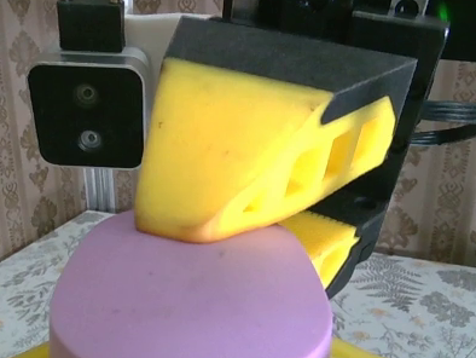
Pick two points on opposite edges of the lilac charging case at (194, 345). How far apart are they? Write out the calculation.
True size ≈ 3.6 cm
Endpoints: (50, 345), (330, 345)
Apparent size = 330 − 50 = 280 px
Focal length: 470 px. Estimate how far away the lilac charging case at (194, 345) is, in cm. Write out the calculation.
Depth = focal length × true size ÷ apparent size = 470 × 3.6 ÷ 280 = 6.0 cm
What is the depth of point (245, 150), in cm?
8.2
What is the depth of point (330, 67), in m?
0.097
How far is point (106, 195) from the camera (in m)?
0.935
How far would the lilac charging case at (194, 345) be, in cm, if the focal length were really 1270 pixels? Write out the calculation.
Depth = focal length × true size ÷ apparent size = 1270 × 3.6 ÷ 280 = 16.3 cm
